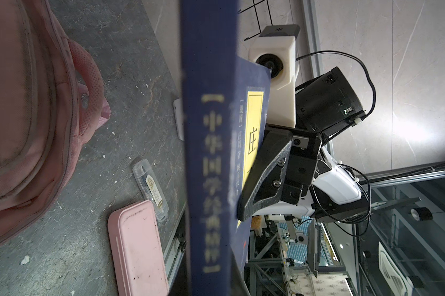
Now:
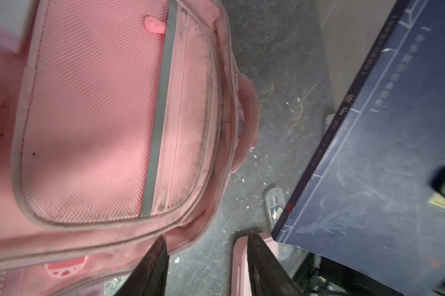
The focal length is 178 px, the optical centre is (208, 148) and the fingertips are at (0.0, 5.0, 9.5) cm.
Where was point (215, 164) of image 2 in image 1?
[56, 128]
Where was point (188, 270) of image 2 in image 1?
[49, 267]
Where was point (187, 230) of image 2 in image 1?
[30, 206]
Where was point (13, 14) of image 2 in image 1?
out of view
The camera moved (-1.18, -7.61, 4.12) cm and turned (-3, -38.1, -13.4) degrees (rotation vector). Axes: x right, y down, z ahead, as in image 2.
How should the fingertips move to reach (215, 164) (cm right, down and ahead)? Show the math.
In image 1: (56, 128)
Lens distortion: small
With the camera's turn undone = (56, 128) rotated by (3, 38.1, 13.4) degrees = (206, 109)
Parallax in y = 109 - 164 = -55 px
Pixels from centre = 109 - 148 = -39 px
Depth = (focal length * move down - pixels from centre * move ahead) / parallax = (178 * (-7.61) - (-39) * 4.12) / (-55) = (-1354.58 - (-160.68)) / (-55) = -1193.9 / (-55) = 21.7 cm
Right of the camera ~ 0.8 cm
Down from the camera ~ 1.8 cm
From the fingertips = (right, down, depth) - fingertips = (0.8, 1.8, 21.7) - (0.0, 5.0, 9.5) = (0.8, -3.2, 12.2) cm
Between the fingers? no
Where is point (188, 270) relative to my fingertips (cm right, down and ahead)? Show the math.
In image 1: (49, 267)
Lens distortion: small
With the camera's turn undone = (49, 267) rotated by (3, 38.1, 13.4) degrees = (183, 207)
Parallax in y = 207 - 270 = -63 px
Pixels from centre = 207 - 148 = 59 px
Depth = (focal length * move down - pixels from centre * move ahead) / parallax = (178 * (-7.61) - 59 * 4.12) / (-63) = (-1354.58 - 243.08) / (-63) = -1597.66 / (-63) = 25.4 cm
Right of the camera ~ -2.8 cm
Down from the camera ~ 16.3 cm
From the fingertips = (right, down, depth) - fingertips = (-2.8, 16.3, 25.4) - (0.0, 5.0, 9.5) = (-2.8, 11.3, 15.9) cm
Between the fingers? no
